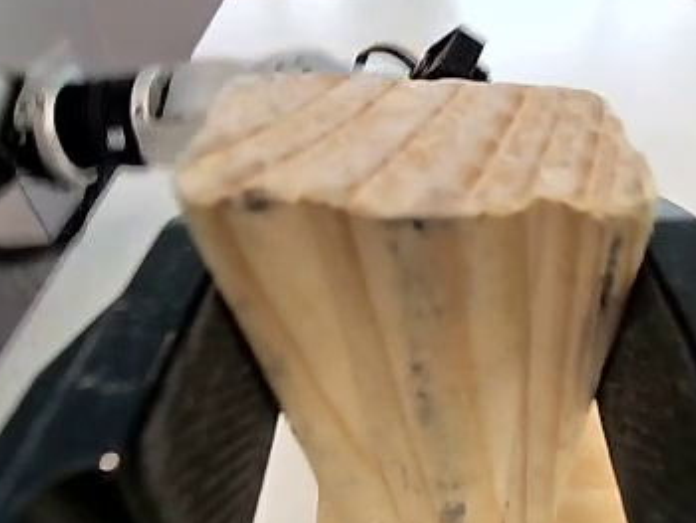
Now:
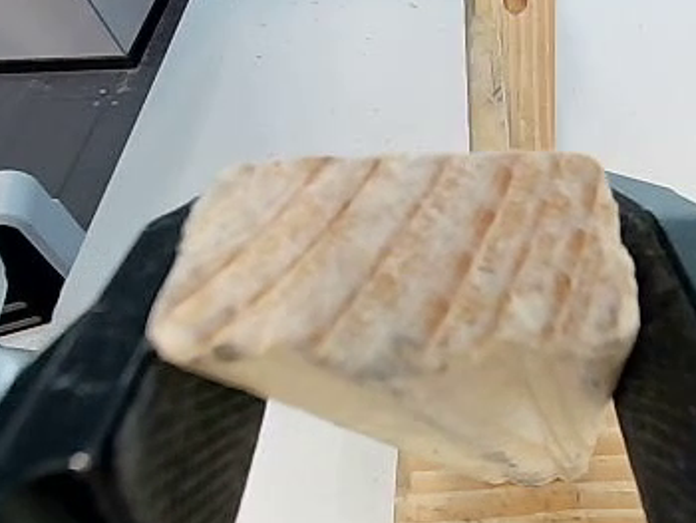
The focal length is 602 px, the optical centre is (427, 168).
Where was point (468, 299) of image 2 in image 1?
moved
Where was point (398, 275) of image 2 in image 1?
moved
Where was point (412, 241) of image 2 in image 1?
moved
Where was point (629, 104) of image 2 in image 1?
hidden
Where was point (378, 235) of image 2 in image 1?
moved
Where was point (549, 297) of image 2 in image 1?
moved
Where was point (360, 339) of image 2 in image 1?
moved
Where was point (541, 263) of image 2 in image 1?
moved
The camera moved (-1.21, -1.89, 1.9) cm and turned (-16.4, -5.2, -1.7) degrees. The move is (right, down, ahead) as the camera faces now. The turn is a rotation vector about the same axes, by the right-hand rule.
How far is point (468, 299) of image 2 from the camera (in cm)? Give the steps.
In image 1: it moved, so can't triangulate
Depth ≈ 6.4 cm
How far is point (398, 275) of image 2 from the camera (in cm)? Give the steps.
In image 1: it moved, so can't triangulate
Depth ≈ 6.5 cm
